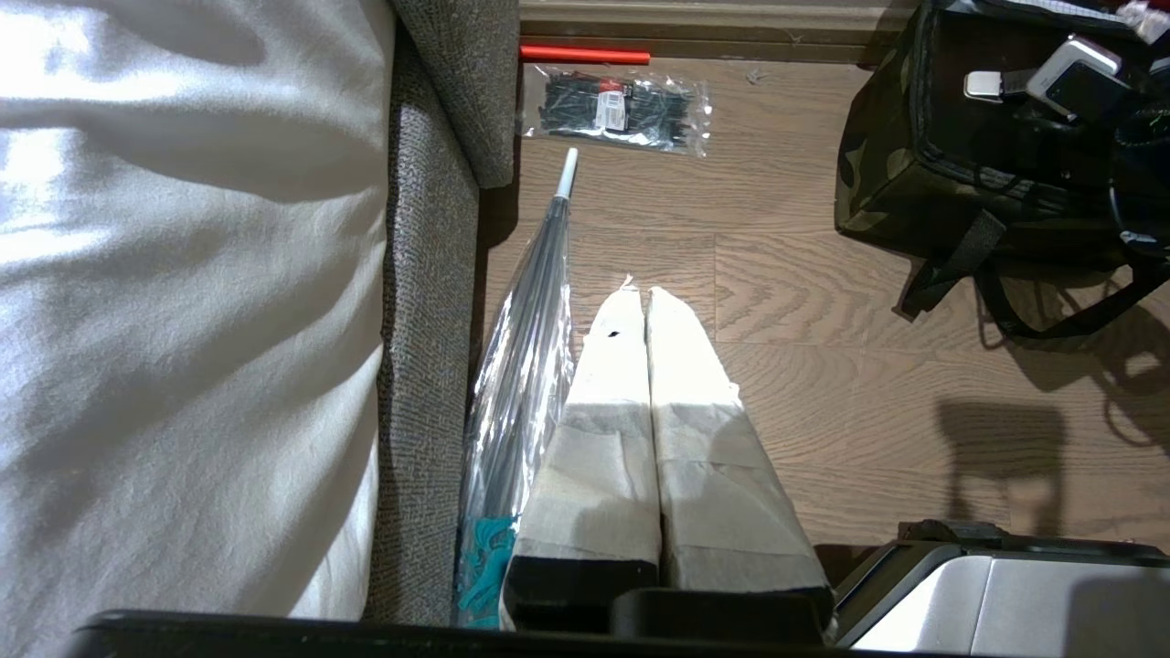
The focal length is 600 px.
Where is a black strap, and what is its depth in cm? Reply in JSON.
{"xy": [940, 272], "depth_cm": 55.5}
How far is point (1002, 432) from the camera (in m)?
0.573
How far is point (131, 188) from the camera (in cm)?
14.7
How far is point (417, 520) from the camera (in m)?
0.319
